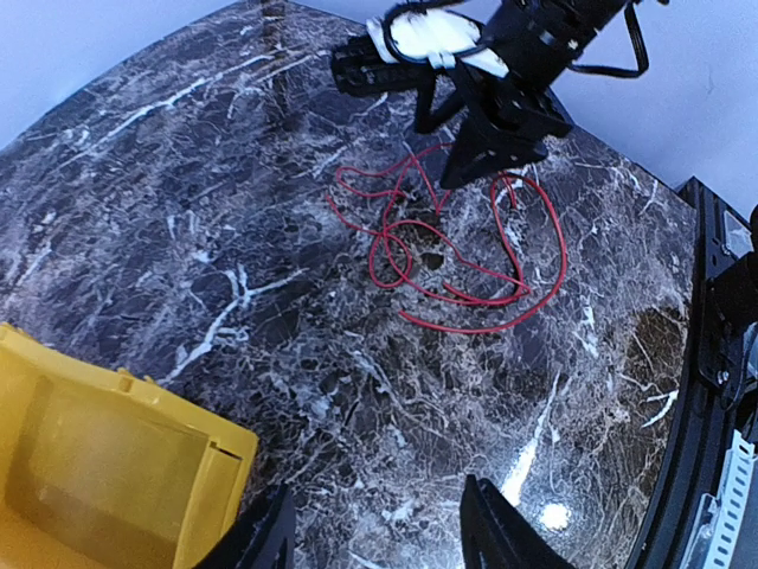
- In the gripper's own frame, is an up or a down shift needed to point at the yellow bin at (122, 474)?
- Down
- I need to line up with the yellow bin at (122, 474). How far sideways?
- 0.151 meters to the left
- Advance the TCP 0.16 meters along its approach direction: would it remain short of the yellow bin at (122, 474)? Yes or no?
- No
